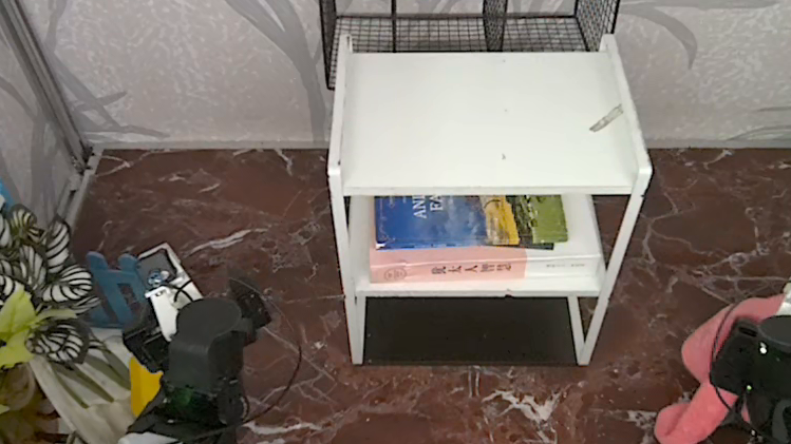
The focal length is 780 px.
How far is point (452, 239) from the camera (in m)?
0.837
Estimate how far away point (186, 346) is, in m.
0.661
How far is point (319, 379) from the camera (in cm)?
98.0
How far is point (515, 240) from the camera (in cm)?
83.6
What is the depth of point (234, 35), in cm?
112.0
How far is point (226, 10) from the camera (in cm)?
108.7
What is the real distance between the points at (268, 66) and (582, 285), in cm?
58.9
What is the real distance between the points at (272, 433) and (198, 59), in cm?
55.8
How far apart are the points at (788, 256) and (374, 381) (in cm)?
61.3
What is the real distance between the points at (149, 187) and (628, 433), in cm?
77.3
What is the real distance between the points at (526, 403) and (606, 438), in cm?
10.2
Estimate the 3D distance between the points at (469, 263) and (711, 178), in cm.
54.5
